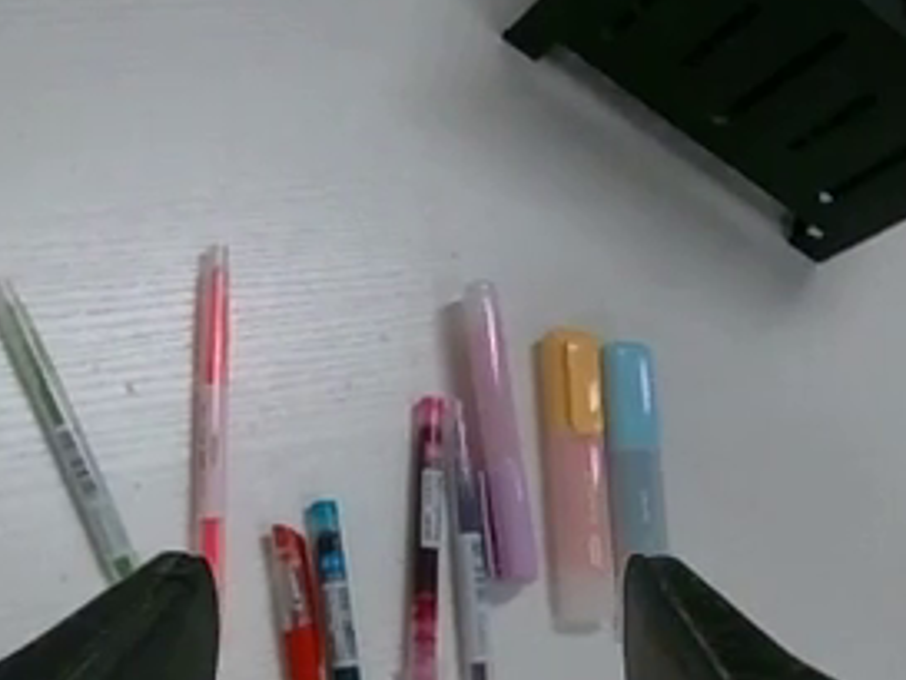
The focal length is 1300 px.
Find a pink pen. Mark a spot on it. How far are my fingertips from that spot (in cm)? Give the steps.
Where the fingertips would meet: pixel (416, 577), depth ≈ 14.9 cm
Pink pen: pixel (492, 386), depth ≈ 49.9 cm
Ahead = object depth − fingertip depth = 49.9 − 14.9 = 35.0 cm
Right of the fingertips ≈ 1.5 cm
Down from the fingertips ≈ -3.5 cm
Total distance = √(ahead² + right² + down²) = √(35.0² + 1.5² + (-3.5)²) = 35.2 cm
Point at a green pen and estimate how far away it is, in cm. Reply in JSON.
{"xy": [11, 320], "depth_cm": 42.7}
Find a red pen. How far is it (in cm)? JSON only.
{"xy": [283, 548], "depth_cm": 45.1}
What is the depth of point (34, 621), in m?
0.411
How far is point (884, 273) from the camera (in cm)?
63.6
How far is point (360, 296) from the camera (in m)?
0.495
